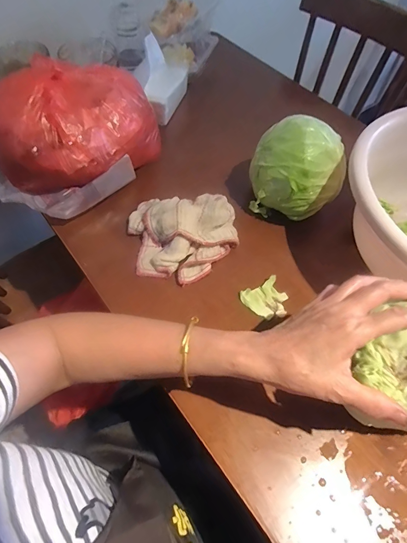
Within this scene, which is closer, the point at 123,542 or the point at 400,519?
the point at 123,542

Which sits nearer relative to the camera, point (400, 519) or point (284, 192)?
point (400, 519)

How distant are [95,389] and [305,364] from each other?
0.456 m

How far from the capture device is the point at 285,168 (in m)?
0.442

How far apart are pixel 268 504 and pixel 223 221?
333 mm

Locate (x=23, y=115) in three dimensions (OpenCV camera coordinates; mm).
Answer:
(-227, -196, 423)

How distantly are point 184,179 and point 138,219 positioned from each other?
0.168 m

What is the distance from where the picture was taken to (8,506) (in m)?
0.198

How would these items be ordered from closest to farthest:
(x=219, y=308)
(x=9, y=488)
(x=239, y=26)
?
(x=9, y=488), (x=219, y=308), (x=239, y=26)

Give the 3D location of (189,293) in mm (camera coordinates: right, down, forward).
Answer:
(-18, 29, 443)

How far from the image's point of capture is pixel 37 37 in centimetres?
53.9

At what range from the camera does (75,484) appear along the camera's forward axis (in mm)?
239

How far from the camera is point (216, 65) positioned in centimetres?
74.7

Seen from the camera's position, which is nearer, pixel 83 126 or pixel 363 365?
pixel 363 365

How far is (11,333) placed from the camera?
0.304 metres

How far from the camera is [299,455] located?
0.346m

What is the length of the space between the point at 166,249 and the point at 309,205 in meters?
0.207

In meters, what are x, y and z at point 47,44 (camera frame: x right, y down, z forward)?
(-0.267, -0.389, 0.576)

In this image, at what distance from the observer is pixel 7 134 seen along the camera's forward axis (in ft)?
1.432

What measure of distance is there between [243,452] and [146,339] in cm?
16.0

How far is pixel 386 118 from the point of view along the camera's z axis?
17.89 inches

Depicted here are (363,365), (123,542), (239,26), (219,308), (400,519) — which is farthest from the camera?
(239,26)

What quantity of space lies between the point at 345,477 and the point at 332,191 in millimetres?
346
